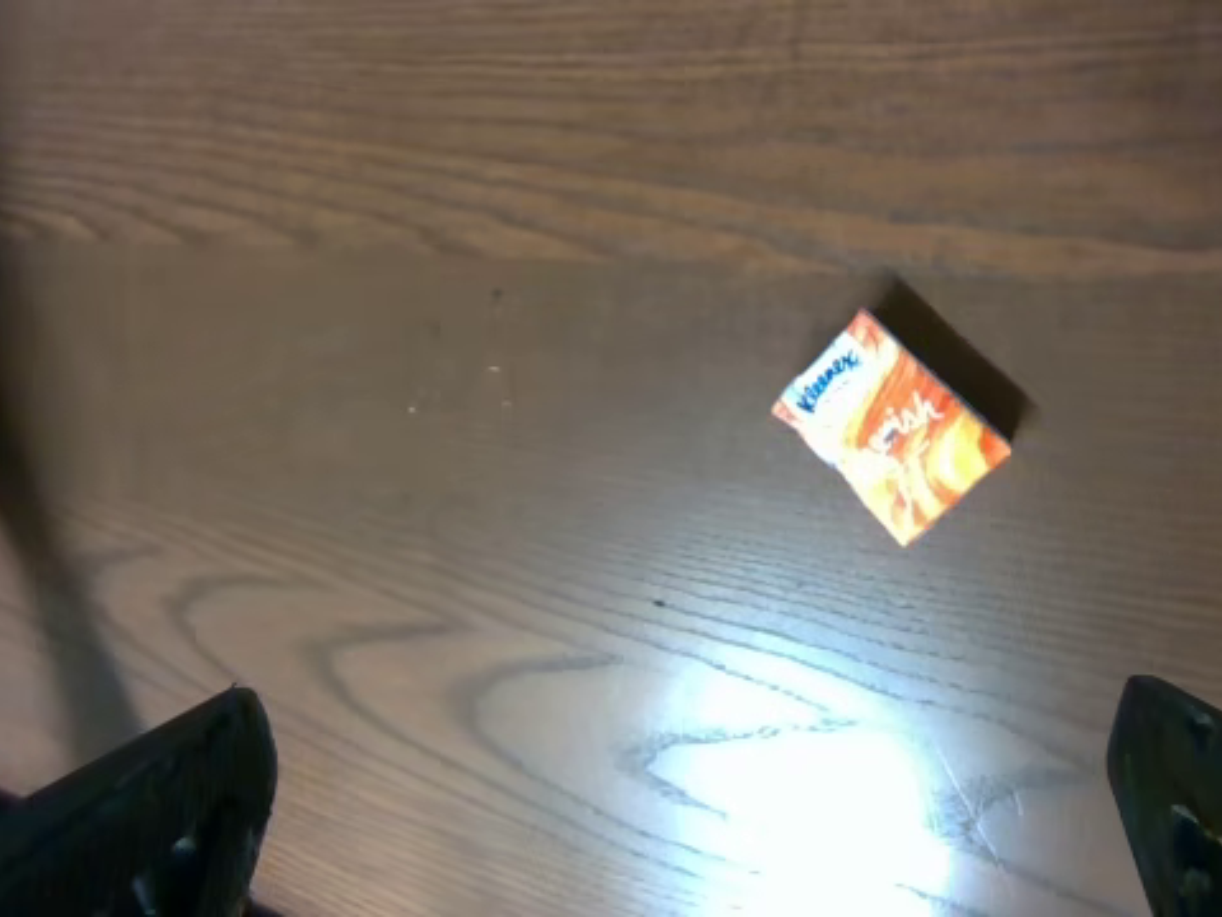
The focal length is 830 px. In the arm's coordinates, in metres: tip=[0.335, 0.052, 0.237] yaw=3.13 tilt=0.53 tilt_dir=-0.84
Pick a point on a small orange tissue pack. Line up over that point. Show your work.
Small orange tissue pack: pixel (874, 411)
Going straight down, the gripper lands at: (901, 527)
Offset right in the image ≈ -0.010 m
Offset up in the image ≈ 0.041 m
Image right, in the arm's axes = (cos(yaw), sin(yaw)) = (cos(3.13), sin(3.13)) = (-1.000, 0.012)
Image up, in the arm's axes = (-sin(yaw), cos(yaw)) = (-0.012, -1.000)
Move = offset right * image right + offset up * image up = -0.010 * (-1.000, 0.012) + 0.041 * (-0.012, -1.000) = (0.010, -0.041) m
Goal = tip + move = (0.335, 0.052) + (0.010, -0.041) = (0.345, 0.011) m
Length of the move = sqrt(0.010^2 + (-0.041)^2) = 0.042 m
Lined up to begin with (within 0.02 m)? 0.042 >= 0.02, so no
